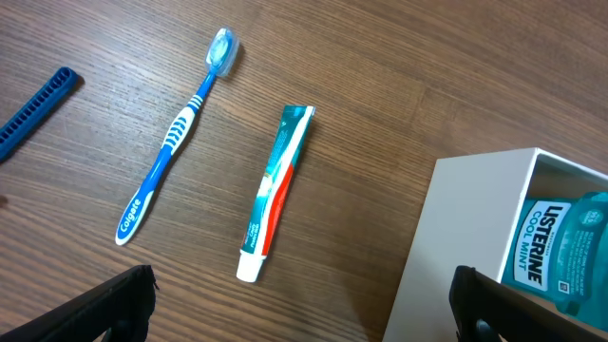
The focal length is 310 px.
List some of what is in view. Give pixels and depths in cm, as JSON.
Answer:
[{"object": "toothpaste", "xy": [274, 194], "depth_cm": 23.6}, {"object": "container", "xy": [446, 256], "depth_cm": 22.4}]

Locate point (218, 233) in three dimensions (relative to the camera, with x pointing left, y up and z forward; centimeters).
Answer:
(6.9, -4.9, 24.8)

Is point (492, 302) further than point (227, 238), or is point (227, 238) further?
point (227, 238)

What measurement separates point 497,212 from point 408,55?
0.163 metres

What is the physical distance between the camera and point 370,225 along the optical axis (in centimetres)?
27.0

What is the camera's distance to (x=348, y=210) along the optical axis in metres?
0.267

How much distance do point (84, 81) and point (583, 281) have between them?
350 millimetres

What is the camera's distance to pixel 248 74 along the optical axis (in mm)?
257

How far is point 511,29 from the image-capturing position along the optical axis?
30.3 centimetres

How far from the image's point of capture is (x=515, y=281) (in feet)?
0.656

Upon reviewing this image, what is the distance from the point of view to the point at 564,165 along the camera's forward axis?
19.2cm

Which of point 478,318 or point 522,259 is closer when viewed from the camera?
point 478,318

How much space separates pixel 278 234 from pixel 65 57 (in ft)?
0.705

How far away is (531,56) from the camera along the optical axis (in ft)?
1.005

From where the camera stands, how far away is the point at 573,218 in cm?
17.9

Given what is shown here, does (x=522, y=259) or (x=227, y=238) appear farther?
(x=227, y=238)

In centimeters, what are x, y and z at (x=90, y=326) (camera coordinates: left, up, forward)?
(4.8, -3.4, 6.8)

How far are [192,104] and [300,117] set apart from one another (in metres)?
0.084
